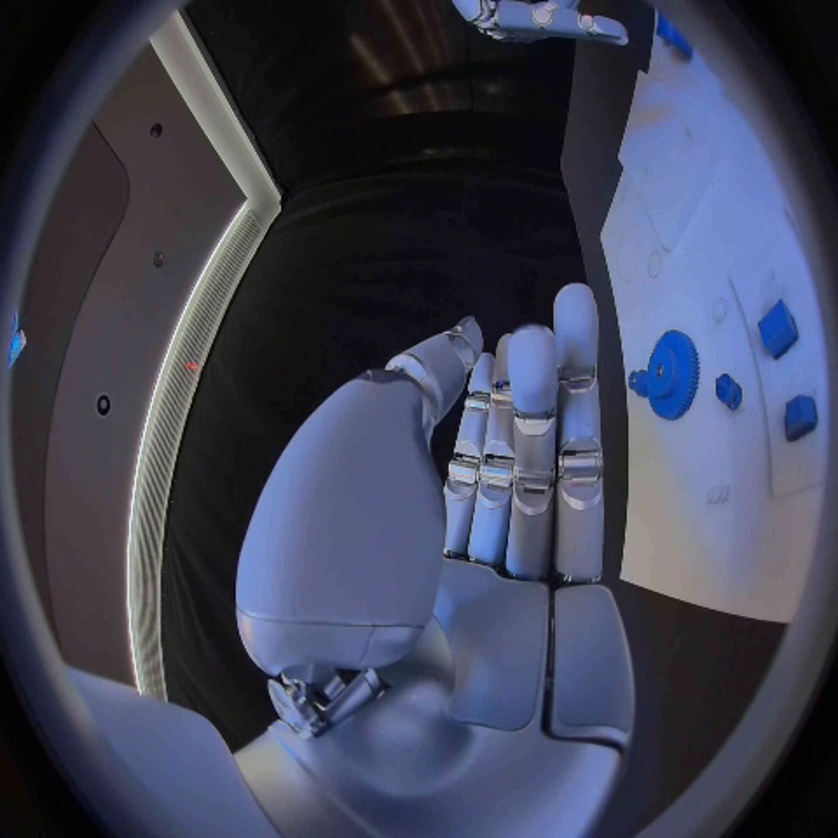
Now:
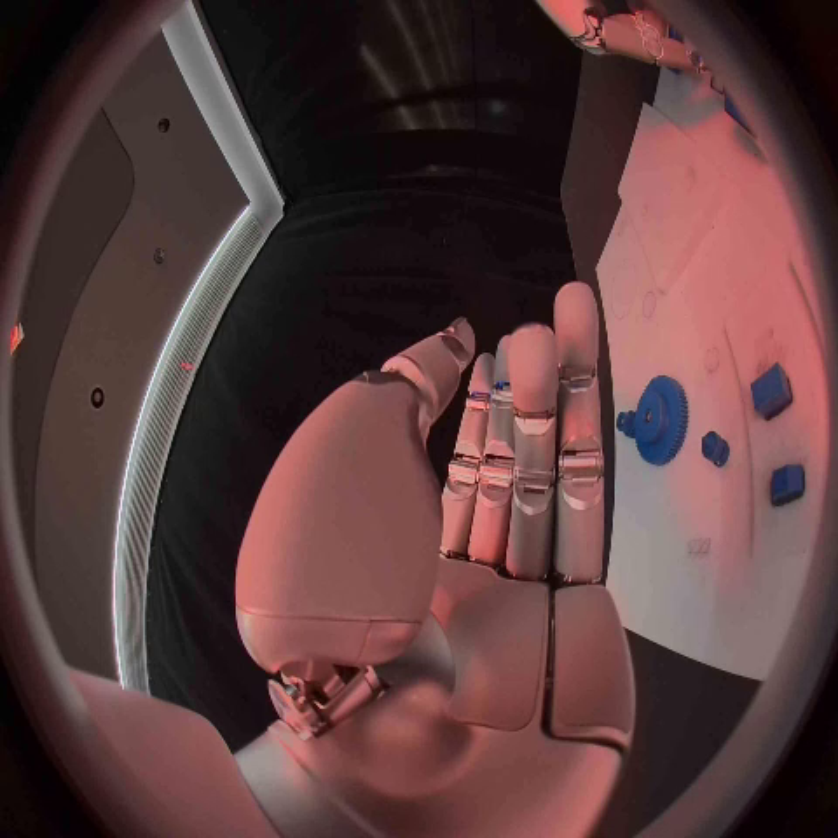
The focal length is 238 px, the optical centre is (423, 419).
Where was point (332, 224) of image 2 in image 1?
[331, 214]
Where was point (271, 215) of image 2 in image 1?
[268, 210]
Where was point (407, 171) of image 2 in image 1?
[404, 156]
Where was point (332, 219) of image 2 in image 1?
[331, 208]
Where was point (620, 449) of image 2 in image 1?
[633, 408]
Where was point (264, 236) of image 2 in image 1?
[262, 232]
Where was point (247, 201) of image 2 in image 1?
[243, 198]
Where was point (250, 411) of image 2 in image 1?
[257, 405]
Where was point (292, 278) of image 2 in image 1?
[293, 270]
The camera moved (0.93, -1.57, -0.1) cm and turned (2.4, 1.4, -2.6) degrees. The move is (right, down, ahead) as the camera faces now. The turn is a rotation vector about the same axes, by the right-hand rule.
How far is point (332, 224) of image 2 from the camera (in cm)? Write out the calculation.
Match in image 1: (331, 214)
Lens distortion: too large to triangulate
Depth by eye ≈ 103.0 cm
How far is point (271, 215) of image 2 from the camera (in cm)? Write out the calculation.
Match in image 1: (268, 210)
Lens distortion: too large to triangulate
Depth by eye ≈ 117.6 cm
